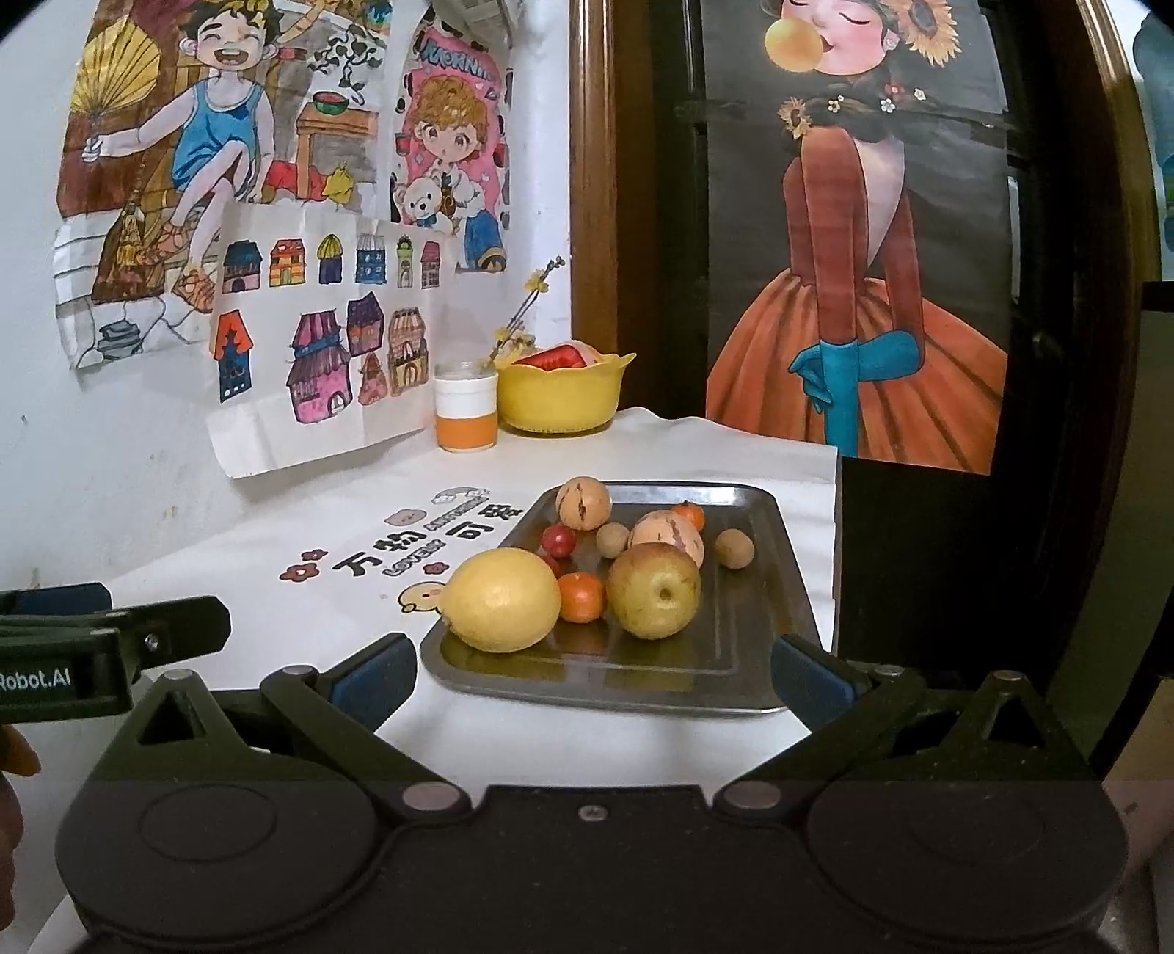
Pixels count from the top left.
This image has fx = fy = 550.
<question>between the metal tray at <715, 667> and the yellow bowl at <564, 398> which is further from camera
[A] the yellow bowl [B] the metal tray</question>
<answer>[A] the yellow bowl</answer>
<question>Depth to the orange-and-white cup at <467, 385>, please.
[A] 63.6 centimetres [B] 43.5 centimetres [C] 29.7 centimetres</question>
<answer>[A] 63.6 centimetres</answer>
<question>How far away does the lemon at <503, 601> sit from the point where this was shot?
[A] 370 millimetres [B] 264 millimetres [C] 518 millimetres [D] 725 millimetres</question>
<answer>[B] 264 millimetres</answer>
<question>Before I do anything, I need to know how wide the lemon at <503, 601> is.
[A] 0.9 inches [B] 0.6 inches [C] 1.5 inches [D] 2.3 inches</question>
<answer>[D] 2.3 inches</answer>
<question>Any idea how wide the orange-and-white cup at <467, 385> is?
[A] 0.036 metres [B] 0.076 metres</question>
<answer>[B] 0.076 metres</answer>
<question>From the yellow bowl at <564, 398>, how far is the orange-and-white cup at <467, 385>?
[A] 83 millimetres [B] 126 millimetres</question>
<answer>[B] 126 millimetres</answer>
